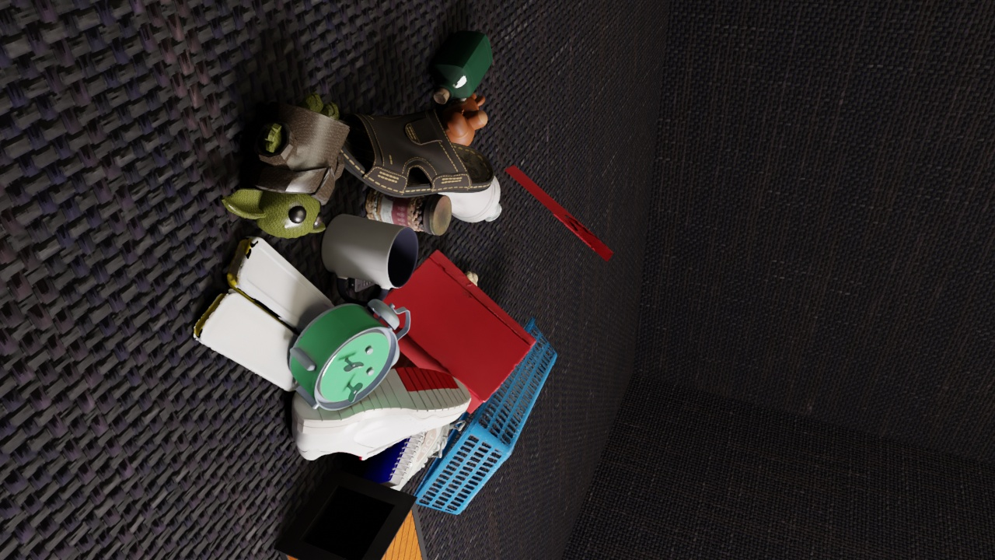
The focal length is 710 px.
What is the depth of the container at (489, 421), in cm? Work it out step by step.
Edge pixels: (550, 343), (435, 510)
Real size across the view ≈ 37.8 cm
Size in pixels = sqrt((550 - 435)^2 + (510 - 343)^2) = 203 px
Depth = focal length * real size / size in pixels = 710 * 37.8 / 203 = 132.2 cm
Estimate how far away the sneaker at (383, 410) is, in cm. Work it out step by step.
Edge pixels: (292, 436), (467, 391)
Real size across the view ≈ 24.2 cm
Size in pixels = sqrt((467 - 292)^2 + (436 - 391)^2) = 181 px
Depth = focal length * real size / size in pixels = 710 * 24.2 / 181 = 94.9 cm
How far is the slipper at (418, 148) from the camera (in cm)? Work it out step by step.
Edge pixels: (345, 167), (487, 159)
Real size across the view ≈ 18.1 cm
Size in pixels = sqrt((487 - 345)^2 + (167 - 159)^2) = 142 px
Depth = focal length * real size / size in pixels = 710 * 18.1 / 142 = 90.5 cm
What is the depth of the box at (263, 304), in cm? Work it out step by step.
Edge pixels: (288, 261), (233, 361)
Real size across the view ≈ 13.1 cm
Size in pixels = sqrt((288 - 233)^2 + (361 - 261)^2) = 114 px
Depth = focal length * real size / size in pixels = 710 * 13.1 / 114 = 81.6 cm
